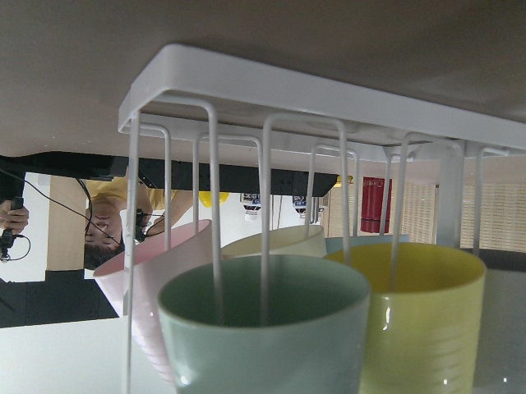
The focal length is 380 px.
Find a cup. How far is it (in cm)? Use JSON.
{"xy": [307, 350], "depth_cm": 10.7}
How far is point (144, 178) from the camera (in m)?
0.608
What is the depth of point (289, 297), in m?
0.171
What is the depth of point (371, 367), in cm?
15.9
